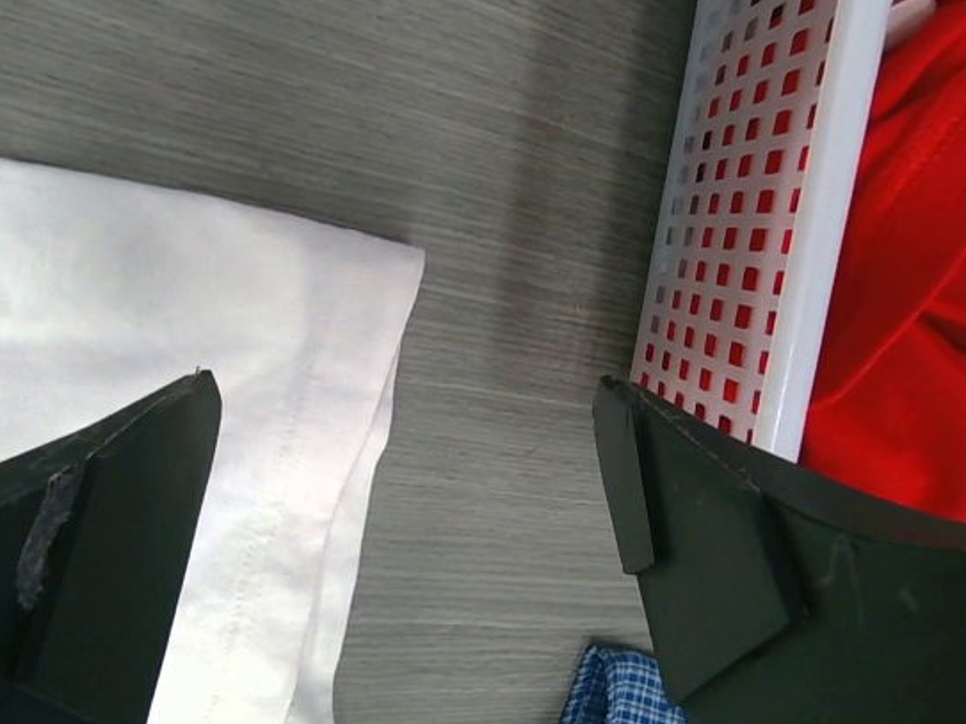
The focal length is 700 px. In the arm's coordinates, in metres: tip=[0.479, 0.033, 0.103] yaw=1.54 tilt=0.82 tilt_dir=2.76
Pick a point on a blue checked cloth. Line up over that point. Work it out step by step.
Blue checked cloth: at (618, 701)
Going straight down, the gripper lands at: (326, 344)
Error right in the picture: about 0.117 m
Error up in the picture: about -0.151 m
Picture right, in the arm's axes = (cos(yaw), sin(yaw)) = (cos(1.54), sin(1.54)) = (0.031, 1.000)
Picture up, in the arm's axes = (-sin(yaw), cos(yaw)) = (-1.000, 0.031)
Move = error right * picture right + error up * picture up = 0.117 * (0.031, 1.000) + (-0.151) * (-1.000, 0.031) = (0.155, 0.112) m
Goal = tip + move = (0.479, 0.033) + (0.155, 0.112) = (0.634, 0.145) m
Length of the move = sqrt(0.155^2 + 0.112^2) = 0.191 m
Lined up before the move (within 0.02 m)? 0.191 >= 0.02, so no
